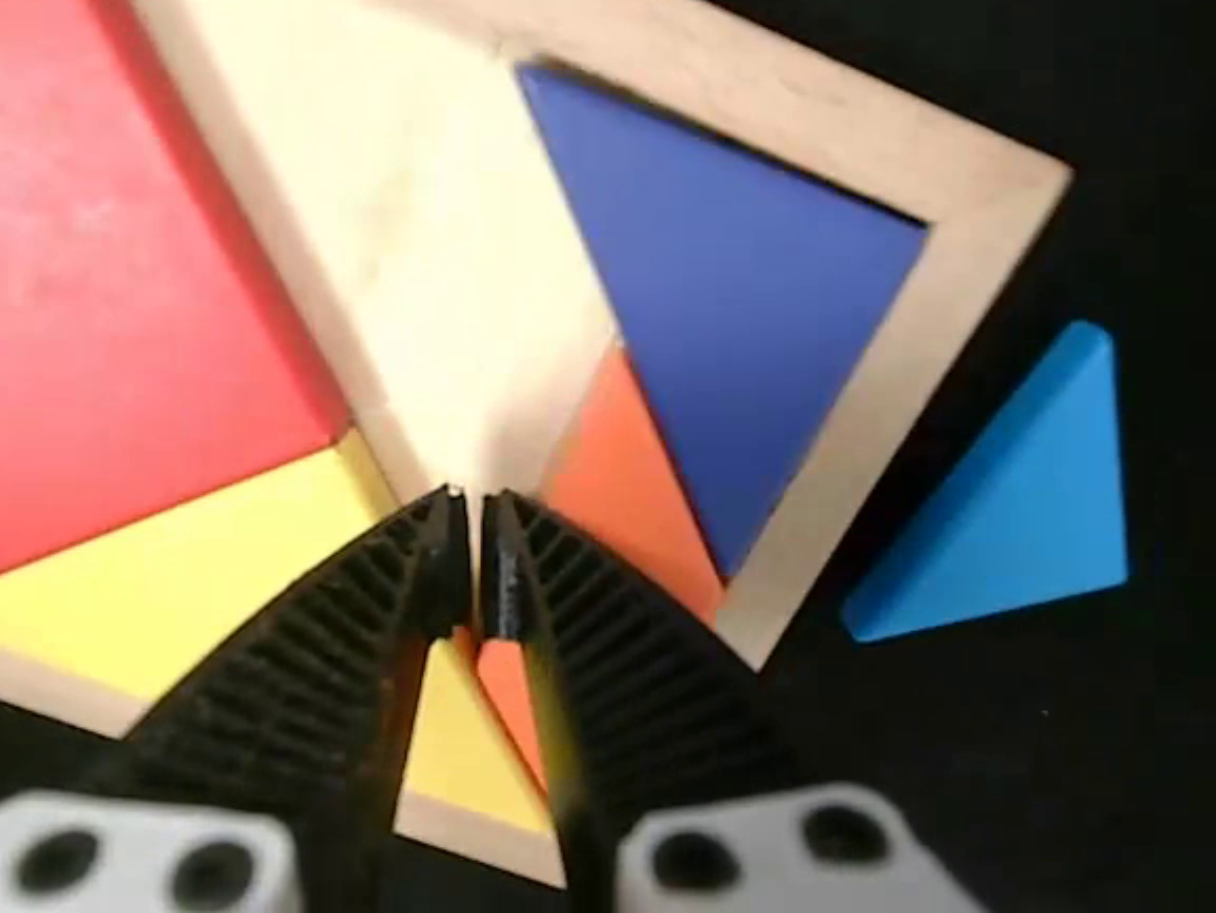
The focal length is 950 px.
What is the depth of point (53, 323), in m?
0.12
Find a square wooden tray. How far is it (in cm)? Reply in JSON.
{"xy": [873, 408], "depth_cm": 11.5}
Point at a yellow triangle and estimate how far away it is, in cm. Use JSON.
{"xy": [148, 587], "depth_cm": 13.2}
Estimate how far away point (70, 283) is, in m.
0.12
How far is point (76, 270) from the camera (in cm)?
11.4
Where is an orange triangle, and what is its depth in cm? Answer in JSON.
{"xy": [635, 471], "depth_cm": 12.1}
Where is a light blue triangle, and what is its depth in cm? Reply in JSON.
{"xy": [1002, 500], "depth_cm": 11.6}
